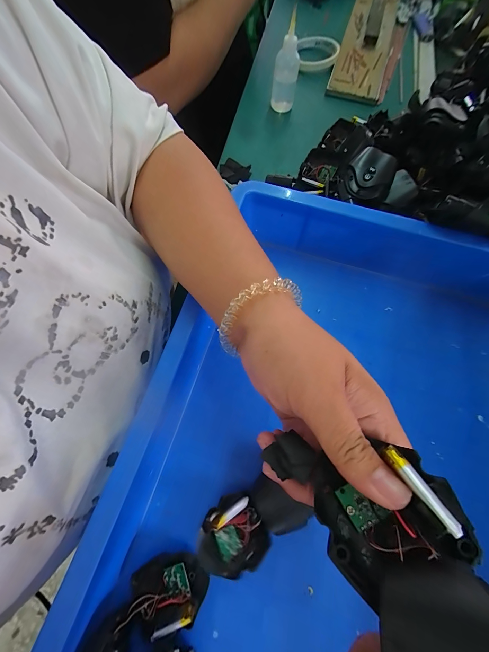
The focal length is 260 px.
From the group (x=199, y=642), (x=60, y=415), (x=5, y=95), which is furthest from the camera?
(x=199, y=642)

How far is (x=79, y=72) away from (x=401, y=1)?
2.800 ft

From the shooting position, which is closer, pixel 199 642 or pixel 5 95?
pixel 5 95

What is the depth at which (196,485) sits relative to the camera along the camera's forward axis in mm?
250

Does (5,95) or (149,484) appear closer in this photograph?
(5,95)

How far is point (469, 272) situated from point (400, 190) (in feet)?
0.404

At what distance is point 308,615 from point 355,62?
2.608 feet

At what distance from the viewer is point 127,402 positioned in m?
0.213

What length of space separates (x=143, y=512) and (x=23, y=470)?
14.2 centimetres

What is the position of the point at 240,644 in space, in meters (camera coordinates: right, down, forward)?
(-0.003, 0.255, 0.209)

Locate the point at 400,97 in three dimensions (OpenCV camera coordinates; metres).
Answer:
(0.277, -0.406, 0.464)

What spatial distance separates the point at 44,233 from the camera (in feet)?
0.498

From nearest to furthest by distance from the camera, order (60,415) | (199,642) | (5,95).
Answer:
(5,95) → (60,415) → (199,642)

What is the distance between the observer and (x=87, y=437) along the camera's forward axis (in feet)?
0.615

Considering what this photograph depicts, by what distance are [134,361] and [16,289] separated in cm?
9.0

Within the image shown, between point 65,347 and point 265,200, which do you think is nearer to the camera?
point 65,347

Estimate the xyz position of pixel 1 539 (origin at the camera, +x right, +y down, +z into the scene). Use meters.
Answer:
(-0.130, 0.115, 0.140)

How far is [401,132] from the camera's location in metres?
0.330

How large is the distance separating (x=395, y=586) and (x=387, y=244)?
288mm

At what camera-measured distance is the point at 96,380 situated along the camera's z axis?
19.0 cm

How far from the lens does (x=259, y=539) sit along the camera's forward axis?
22.5 cm

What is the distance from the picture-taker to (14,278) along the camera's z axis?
0.467 feet

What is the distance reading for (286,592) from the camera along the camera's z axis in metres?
0.229
